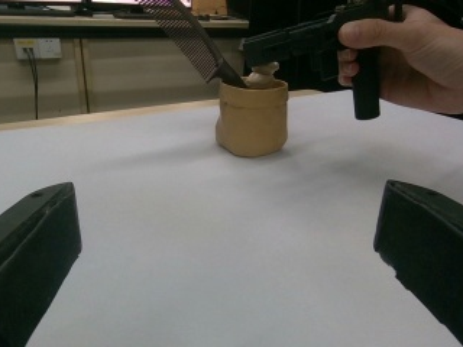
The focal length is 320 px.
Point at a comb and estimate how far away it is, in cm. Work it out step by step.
Position in the image: (193, 39)
Endpoints: (181, 51), (204, 31)
Apparent span = sqrt((204 - 181)^2 + (51 - 31)^2) = 30 px
Physical span: about 3.0 cm
Depth = focal length * physical span / apparent span = 320 * 3.0 / 30 = 32.0 cm
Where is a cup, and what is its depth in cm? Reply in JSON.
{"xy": [253, 116], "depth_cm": 33.5}
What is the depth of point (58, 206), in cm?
8.2
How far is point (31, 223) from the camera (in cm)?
7.1
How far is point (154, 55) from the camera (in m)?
1.58
